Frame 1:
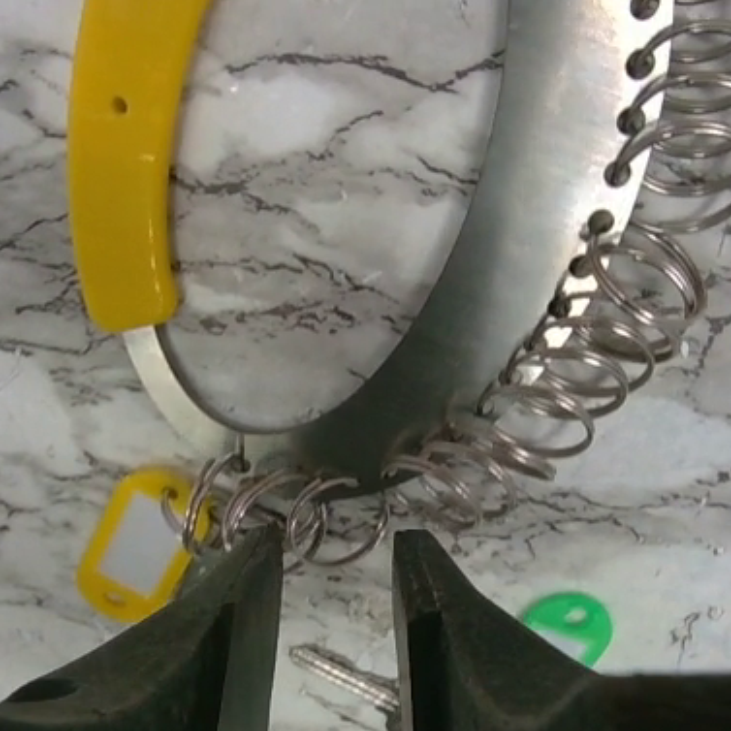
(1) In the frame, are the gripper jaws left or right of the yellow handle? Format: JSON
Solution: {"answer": "right"}
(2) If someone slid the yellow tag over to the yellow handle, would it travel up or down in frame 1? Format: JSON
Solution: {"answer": "up"}
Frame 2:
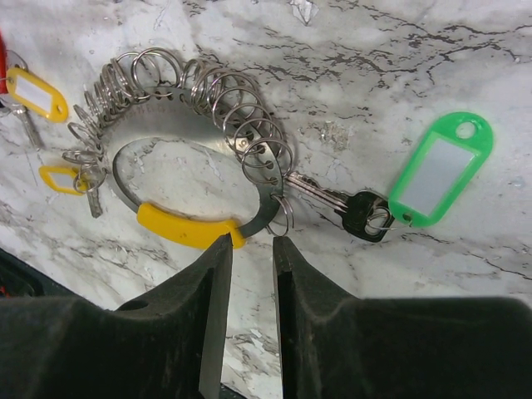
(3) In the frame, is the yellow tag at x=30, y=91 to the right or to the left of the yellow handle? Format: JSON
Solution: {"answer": "left"}
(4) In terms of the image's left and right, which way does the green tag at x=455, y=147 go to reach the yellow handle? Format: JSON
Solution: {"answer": "left"}
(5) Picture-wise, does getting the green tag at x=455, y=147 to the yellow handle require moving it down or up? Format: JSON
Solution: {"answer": "down"}
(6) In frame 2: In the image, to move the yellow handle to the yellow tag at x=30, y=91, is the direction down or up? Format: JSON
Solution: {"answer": "up"}
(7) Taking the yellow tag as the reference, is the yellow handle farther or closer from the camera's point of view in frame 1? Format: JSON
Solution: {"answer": "closer"}
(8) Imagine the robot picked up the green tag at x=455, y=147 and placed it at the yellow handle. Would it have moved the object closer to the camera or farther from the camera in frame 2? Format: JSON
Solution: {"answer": "farther"}
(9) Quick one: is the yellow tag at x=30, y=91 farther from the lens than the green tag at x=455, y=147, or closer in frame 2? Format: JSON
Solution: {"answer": "farther"}
